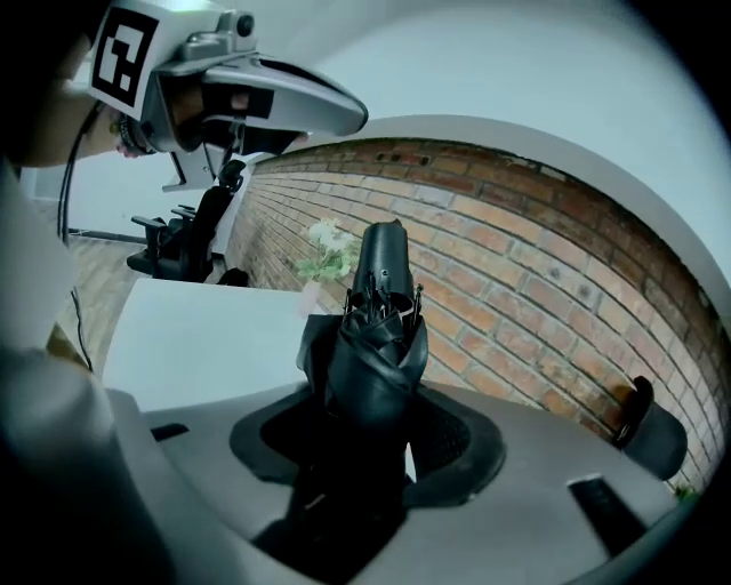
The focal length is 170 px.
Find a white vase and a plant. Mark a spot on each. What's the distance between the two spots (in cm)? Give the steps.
White vase: pixel (311, 293), depth ≈ 53.5 cm
Plant: pixel (336, 247), depth ≈ 51.3 cm
Difference in the image plane ≈ 16.3 cm
Depth difference = 53.5 − 51.3 = 2.2 cm
Total distance = √(difference in the image plane² + depth difference²) = √(16.3² + 2.2²) = 16.4 cm
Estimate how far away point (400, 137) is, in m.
0.482
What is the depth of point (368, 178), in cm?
58.9
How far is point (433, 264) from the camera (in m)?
0.437
